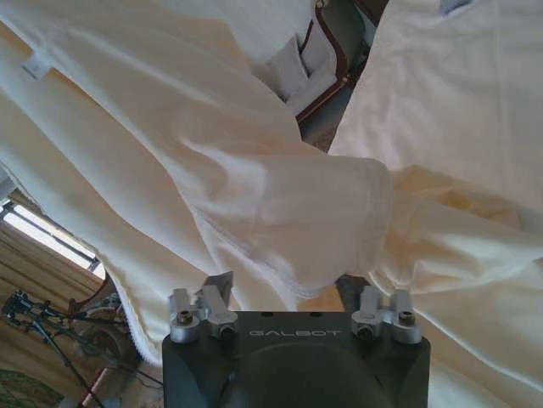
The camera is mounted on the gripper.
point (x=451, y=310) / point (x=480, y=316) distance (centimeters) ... 2
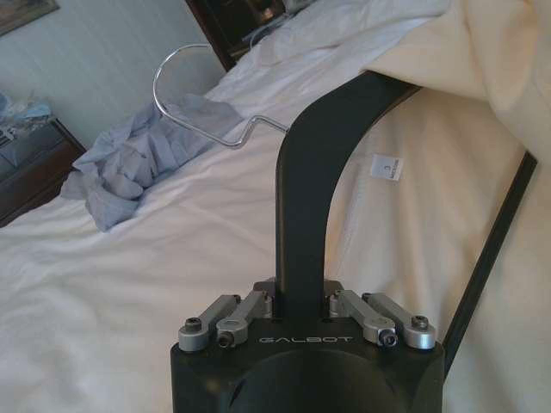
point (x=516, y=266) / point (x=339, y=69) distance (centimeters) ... 58
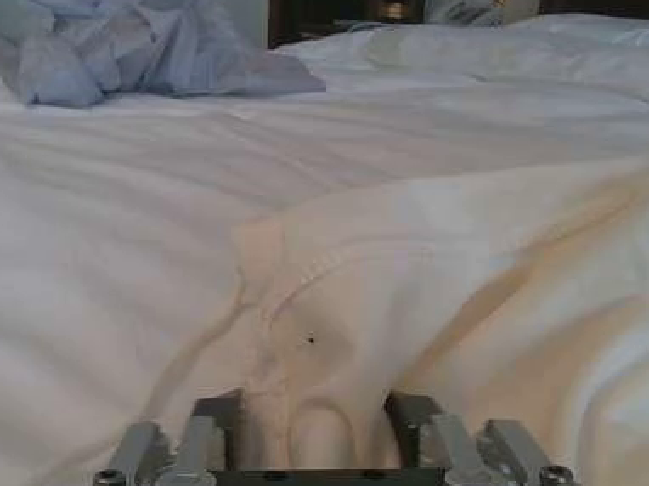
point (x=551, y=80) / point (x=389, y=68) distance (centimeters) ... 32
